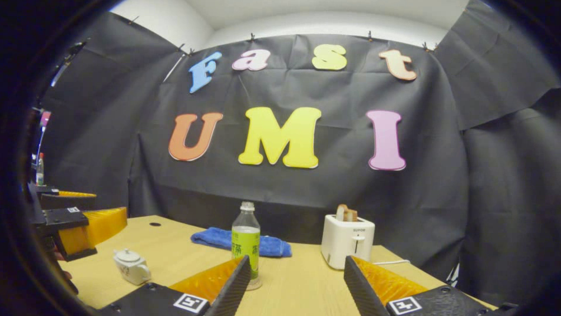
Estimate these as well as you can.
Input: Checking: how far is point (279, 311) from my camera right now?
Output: Roughly 22.7 cm.
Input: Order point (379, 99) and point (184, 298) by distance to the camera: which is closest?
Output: Point (184, 298) sits closer.
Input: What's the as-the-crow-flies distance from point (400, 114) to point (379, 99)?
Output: Around 13.0 cm, point to point.
